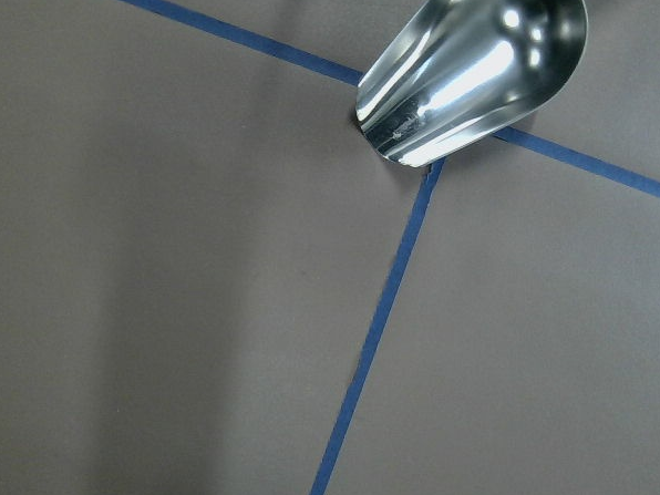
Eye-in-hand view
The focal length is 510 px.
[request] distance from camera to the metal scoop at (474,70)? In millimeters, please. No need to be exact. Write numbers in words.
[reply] three hundred thirty millimetres
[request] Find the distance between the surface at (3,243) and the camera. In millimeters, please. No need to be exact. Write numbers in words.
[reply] three hundred fifty-one millimetres
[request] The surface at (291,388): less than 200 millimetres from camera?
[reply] no
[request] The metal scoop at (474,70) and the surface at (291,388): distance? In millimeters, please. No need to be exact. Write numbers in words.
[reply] two hundred fifty millimetres
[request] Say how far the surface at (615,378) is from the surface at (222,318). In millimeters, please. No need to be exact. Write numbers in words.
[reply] two hundred ninety-two millimetres
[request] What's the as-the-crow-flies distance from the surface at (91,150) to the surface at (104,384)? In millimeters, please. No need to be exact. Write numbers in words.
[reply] one hundred sixty-four millimetres
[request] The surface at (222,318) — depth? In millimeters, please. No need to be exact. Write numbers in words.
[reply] three hundred sixty-two millimetres
